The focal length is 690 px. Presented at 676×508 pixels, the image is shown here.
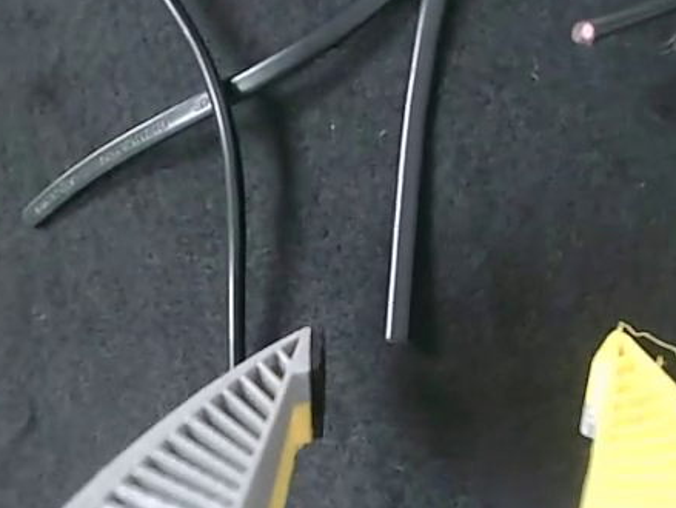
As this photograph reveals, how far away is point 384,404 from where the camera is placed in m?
0.145

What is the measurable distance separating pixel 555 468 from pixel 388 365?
38 millimetres

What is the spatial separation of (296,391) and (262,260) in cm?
5.1

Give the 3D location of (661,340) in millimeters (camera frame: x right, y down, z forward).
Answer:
(60, 16, 127)

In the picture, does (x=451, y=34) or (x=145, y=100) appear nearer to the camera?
(x=451, y=34)

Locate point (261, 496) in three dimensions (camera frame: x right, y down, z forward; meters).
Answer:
(-0.011, 0.034, 0.097)

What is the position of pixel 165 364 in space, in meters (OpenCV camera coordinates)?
(-0.040, 0.026, 0.166)

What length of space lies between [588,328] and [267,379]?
62 mm

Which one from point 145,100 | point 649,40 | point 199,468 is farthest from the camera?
point 145,100

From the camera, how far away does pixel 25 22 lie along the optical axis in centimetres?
19.0

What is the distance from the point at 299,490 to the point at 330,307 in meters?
0.040

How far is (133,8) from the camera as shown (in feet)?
0.583

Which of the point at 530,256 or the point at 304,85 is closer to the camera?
the point at 530,256

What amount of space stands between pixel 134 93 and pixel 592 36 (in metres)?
0.108

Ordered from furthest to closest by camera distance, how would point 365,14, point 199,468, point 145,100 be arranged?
point 145,100
point 365,14
point 199,468

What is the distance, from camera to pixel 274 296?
157 mm

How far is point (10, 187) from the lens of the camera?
18.7cm

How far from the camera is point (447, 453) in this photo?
0.459 feet

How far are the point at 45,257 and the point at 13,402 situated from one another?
0.038 metres

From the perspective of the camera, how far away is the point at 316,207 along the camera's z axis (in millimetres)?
155

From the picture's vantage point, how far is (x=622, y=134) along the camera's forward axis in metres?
0.132

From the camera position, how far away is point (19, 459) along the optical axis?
0.588ft
